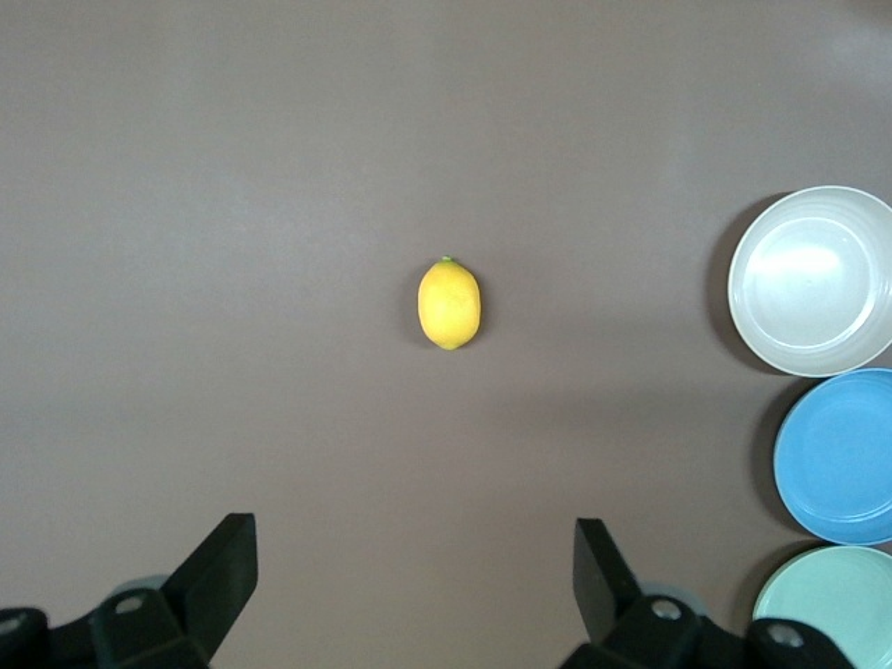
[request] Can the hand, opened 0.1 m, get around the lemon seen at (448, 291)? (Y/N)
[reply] Y
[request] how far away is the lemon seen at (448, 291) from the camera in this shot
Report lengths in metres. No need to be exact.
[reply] About 0.52 m
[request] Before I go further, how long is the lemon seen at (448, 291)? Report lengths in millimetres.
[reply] About 92 mm
